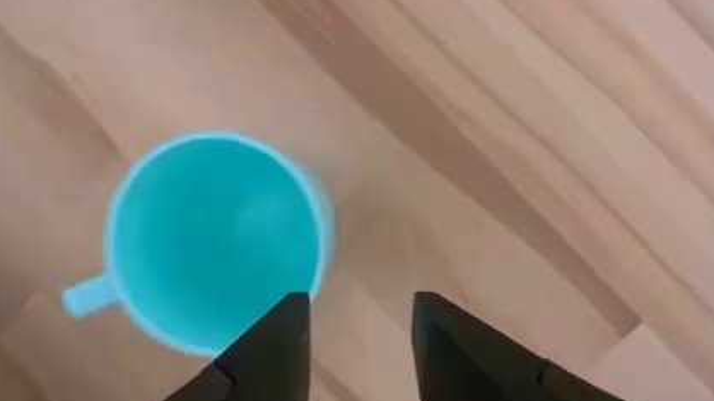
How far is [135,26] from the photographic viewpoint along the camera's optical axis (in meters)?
0.299

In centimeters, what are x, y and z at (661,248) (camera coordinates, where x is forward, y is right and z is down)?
(29.2, 15.5, 2.5)

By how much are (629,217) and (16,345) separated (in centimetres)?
34.4

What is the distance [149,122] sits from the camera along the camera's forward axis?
0.981 feet

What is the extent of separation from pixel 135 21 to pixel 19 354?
0.201 metres

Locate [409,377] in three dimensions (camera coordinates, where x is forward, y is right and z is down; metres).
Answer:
(0.296, 0.027, 0.095)

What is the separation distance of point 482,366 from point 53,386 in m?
0.308

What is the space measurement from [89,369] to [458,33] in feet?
0.899

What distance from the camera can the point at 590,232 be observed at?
0.961 feet

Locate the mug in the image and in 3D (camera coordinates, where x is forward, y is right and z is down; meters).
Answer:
[216,243], at (0.294, -0.076, 0.023)

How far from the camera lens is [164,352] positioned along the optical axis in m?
0.301

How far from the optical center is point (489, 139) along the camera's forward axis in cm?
29.4

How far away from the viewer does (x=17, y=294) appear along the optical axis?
302mm

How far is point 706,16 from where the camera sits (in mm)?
290

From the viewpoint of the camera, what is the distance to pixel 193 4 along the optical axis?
0.298m
